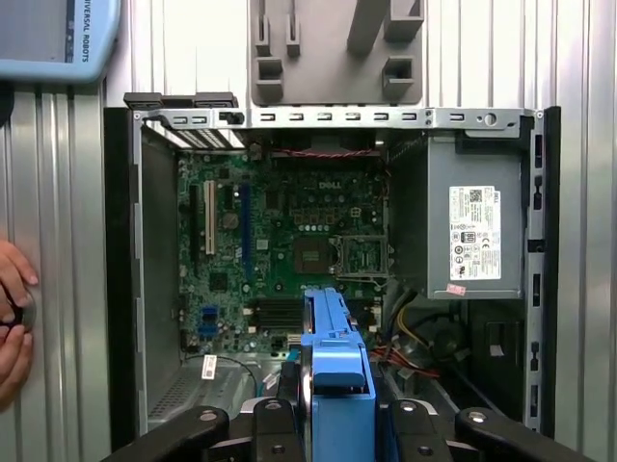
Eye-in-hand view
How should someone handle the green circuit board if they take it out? Hold it by the edges and avoid static.
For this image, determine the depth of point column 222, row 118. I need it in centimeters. 29.5
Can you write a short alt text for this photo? A robot gripper holds a blue part over an open desktop computer case on a metal work surface.
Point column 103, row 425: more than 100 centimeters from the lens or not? nope
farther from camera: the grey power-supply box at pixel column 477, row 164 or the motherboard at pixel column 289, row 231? motherboard
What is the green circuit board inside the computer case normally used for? It connects the computer's main parts so they can work together.
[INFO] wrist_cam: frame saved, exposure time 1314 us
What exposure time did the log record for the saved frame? The log recorded an exposure time of 1314 us.
